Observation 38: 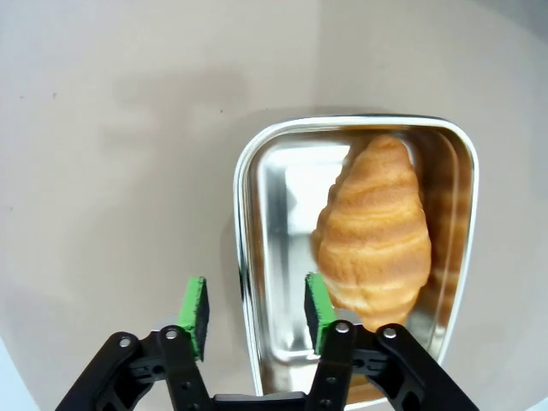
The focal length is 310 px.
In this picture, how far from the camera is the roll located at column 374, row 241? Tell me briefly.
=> Estimated at 16.2 cm.
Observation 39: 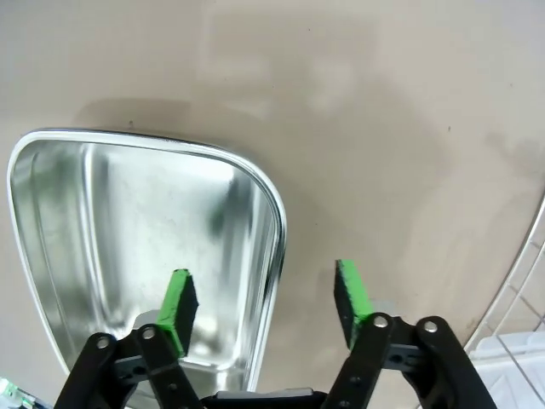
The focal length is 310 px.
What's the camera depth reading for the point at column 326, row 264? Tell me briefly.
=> It's roughly 17.8 cm from the lens.
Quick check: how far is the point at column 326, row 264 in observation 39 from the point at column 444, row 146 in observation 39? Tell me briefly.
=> The distance is about 9.5 cm.
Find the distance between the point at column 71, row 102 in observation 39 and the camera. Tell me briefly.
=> I'd estimate 14.4 cm.
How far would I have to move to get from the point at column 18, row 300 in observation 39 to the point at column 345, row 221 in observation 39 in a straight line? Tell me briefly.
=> Roughly 29.6 cm in a straight line.
